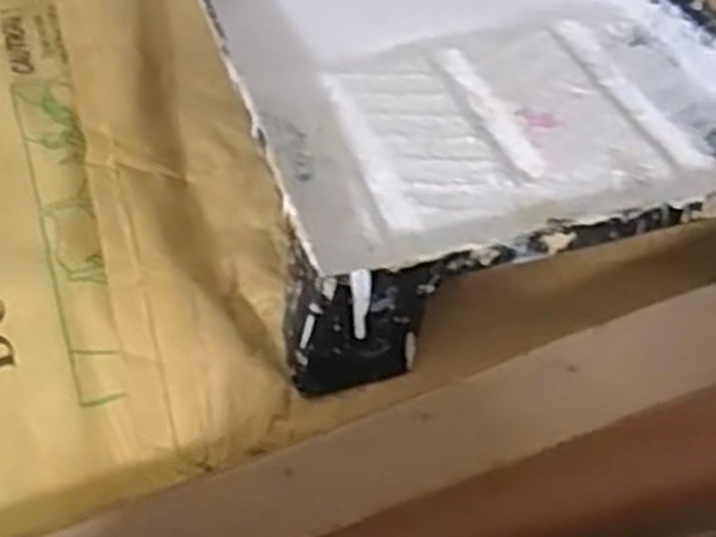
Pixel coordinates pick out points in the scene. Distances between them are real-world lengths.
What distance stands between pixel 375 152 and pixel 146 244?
0.483ft

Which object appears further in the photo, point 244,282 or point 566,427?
point 244,282

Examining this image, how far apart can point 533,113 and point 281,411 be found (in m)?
0.245

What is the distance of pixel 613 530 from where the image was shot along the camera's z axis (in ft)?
2.016

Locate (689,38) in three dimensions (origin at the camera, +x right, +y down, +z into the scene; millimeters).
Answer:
(202, -143, 606)

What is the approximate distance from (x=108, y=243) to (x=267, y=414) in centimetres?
12.7

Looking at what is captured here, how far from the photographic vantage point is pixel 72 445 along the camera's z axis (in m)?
0.463

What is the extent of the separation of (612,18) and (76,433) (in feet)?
1.453

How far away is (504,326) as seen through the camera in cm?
55.3

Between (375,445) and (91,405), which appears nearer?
(375,445)

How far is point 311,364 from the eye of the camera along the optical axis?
469 mm

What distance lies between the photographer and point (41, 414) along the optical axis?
47.0cm

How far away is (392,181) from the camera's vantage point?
53.6cm

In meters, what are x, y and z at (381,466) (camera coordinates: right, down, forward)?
(0.008, 0.081, 0.388)

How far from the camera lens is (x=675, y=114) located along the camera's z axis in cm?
57.9

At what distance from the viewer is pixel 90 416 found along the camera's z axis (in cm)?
47.0

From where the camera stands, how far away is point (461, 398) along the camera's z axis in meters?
0.407

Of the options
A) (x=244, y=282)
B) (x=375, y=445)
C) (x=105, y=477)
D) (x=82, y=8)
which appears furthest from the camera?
(x=82, y=8)

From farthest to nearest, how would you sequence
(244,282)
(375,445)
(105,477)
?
(244,282) → (105,477) → (375,445)

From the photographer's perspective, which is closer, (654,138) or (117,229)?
(117,229)

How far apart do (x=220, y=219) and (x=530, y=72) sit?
8.74 inches

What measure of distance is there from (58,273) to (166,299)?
74 millimetres

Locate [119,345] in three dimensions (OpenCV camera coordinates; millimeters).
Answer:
(-129, 41, 489)
